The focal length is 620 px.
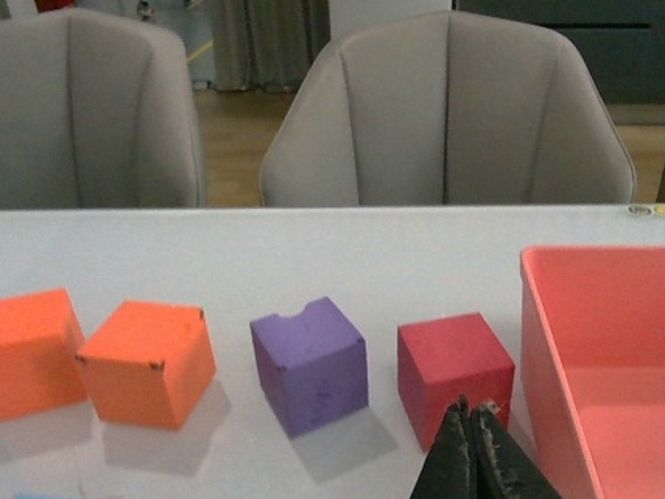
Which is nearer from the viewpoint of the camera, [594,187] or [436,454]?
[436,454]

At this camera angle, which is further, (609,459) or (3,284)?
(3,284)

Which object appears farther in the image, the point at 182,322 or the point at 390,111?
the point at 390,111

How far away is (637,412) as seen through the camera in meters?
0.406

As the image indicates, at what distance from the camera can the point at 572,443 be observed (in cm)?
27.0

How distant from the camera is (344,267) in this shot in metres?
0.608

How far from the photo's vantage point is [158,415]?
42.7cm

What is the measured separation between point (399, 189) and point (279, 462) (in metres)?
0.556

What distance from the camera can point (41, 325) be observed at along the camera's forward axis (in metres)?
0.441

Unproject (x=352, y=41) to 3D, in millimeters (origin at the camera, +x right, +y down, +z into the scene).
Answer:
(29, -283, 861)

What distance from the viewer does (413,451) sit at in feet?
1.318

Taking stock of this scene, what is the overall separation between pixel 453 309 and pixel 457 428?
452 mm

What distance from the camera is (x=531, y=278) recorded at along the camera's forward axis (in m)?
0.377

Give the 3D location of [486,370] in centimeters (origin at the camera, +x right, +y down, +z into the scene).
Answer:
(9.5, 7.4, 37.1)

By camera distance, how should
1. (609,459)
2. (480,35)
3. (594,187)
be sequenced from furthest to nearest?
1. (480,35)
2. (594,187)
3. (609,459)

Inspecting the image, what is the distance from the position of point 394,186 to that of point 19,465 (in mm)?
604

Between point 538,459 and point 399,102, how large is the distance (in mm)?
600

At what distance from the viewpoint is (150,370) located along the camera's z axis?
1.326 feet

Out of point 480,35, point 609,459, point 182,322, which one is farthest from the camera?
point 480,35

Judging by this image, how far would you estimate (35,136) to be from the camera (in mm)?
948

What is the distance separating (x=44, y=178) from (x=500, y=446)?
99.6cm

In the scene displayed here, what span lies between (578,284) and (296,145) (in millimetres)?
471

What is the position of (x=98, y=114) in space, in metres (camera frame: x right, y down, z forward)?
(-0.326, -0.189, 0.916)
